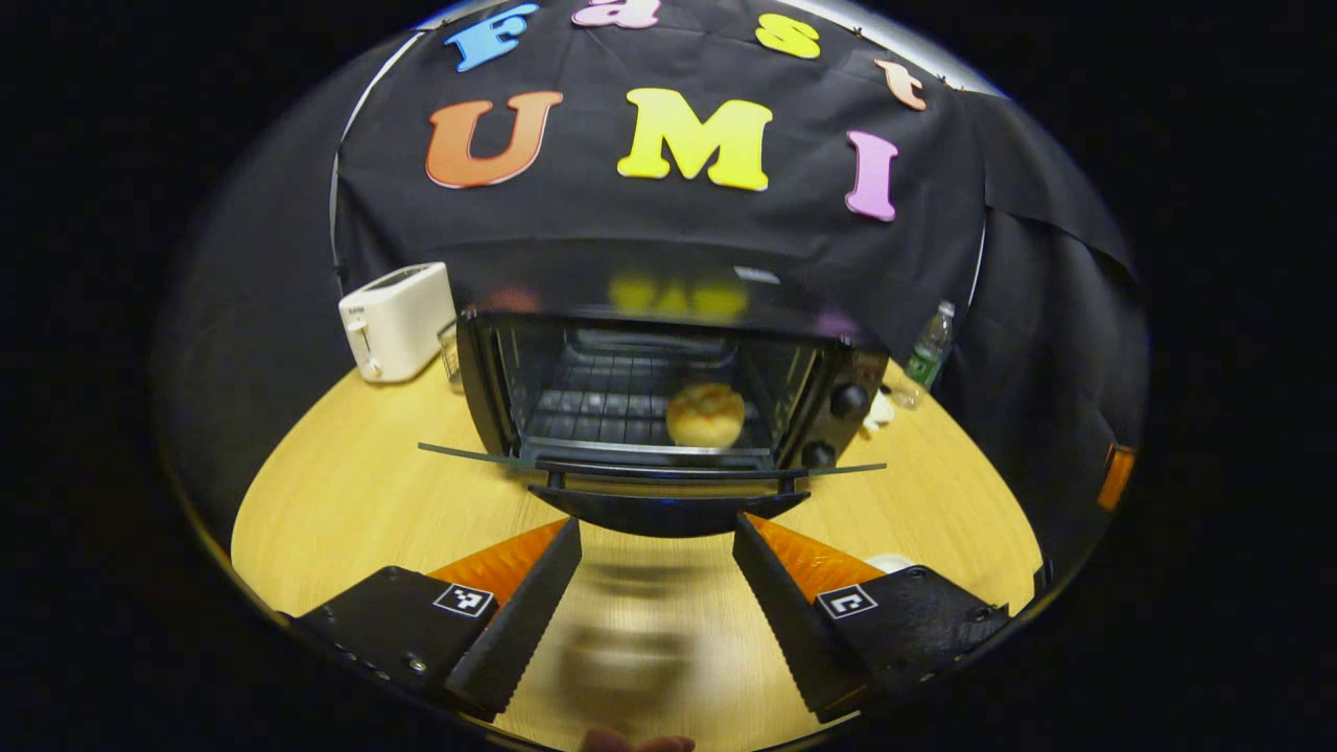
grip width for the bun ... 2.5 in
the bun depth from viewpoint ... 10.4 in
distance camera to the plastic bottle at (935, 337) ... 15.2 in
